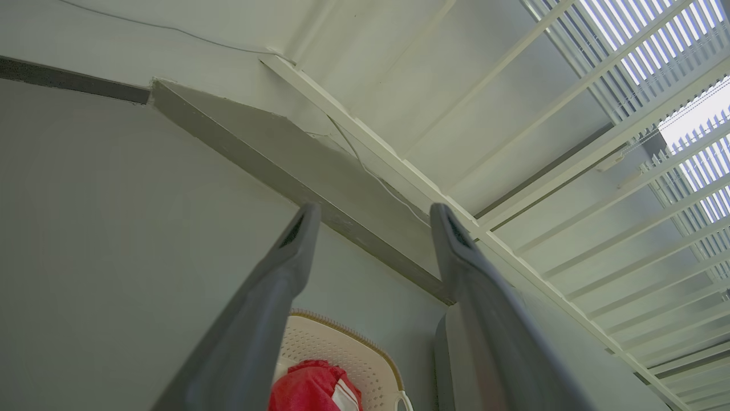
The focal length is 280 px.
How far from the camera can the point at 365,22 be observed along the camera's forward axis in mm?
768

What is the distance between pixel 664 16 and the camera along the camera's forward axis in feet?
1.936

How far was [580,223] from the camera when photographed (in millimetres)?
954

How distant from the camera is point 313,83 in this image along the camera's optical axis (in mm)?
759

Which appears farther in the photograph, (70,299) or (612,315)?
(612,315)

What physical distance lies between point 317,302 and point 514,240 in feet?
2.561

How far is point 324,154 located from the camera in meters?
0.947

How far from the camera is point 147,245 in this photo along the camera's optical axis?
0.490m

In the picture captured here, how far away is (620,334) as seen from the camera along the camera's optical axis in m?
1.182

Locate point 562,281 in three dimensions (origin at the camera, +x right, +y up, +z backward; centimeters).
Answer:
(79.8, -34.4, -108.8)

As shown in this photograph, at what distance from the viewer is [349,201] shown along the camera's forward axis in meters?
0.865

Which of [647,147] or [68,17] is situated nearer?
[68,17]

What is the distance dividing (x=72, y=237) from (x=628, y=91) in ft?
4.289

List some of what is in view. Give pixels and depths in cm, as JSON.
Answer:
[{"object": "basket", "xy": [341, 354], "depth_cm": 53.6}]

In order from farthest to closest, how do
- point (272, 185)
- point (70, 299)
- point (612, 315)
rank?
1. point (612, 315)
2. point (272, 185)
3. point (70, 299)

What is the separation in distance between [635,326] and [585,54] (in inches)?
47.21

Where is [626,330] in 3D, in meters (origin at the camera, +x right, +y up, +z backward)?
(1.166, -0.602, -1.165)

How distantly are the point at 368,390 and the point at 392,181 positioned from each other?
768 millimetres
